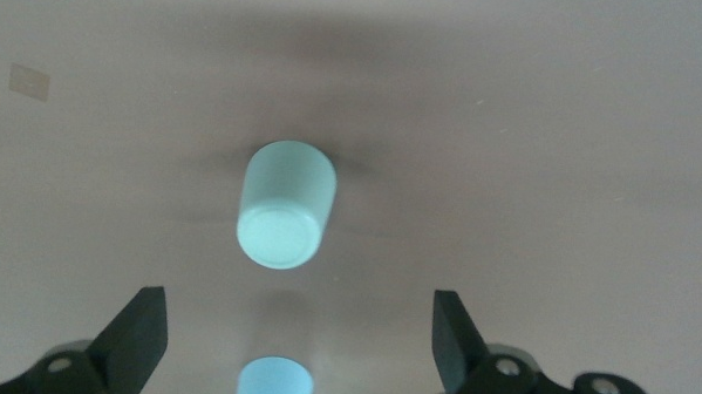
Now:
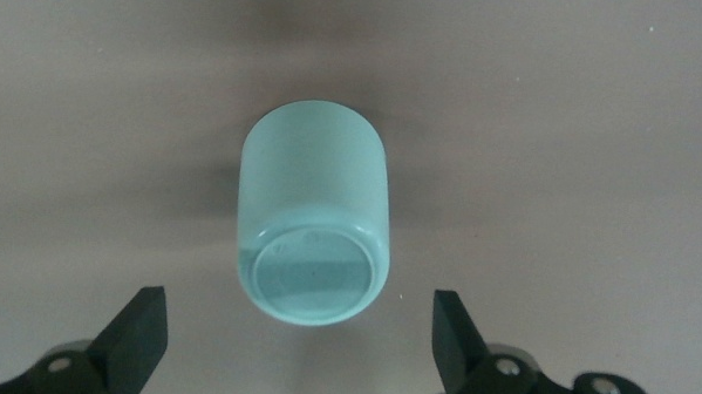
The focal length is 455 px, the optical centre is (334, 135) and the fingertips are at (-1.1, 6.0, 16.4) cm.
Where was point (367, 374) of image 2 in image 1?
[307, 333]
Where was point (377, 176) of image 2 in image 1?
[328, 195]
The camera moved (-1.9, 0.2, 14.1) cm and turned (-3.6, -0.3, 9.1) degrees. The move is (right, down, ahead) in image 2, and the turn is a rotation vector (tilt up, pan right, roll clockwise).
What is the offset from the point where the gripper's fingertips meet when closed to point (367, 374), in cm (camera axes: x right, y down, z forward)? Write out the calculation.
In image 1: (307, 333)
Lens distortion: small
With the camera's turn undone = (307, 333) rotated by (3.6, 0.3, -9.1) degrees = (339, 301)
Parallax in y = 301 - 374 = -73 px
Pixels from centre = 301 - 135 = 166 px
Depth = (focal length * move down - pixels from centre * move ahead) / parallax = (455 * 0.2 - 166 * 14.1) / (-73) = (91 - 2340.6) / (-73) = -2249.6 / (-73) = 30.8 cm
Right of the camera = (x - centre x) * depth / focal length = (367 - 334) * 30.8 / 455 = 2.2 cm
Down from the camera = (y - centre y) * depth / focal length = (374 - 135) * 30.8 / 455 = 16.2 cm
From the fingertips = (right, down, depth) - fingertips = (2.2, 16.2, 30.8) - (-1.1, 6.0, 16.4) = (3.3, 10.2, 14.4) cm
Between the fingers? no
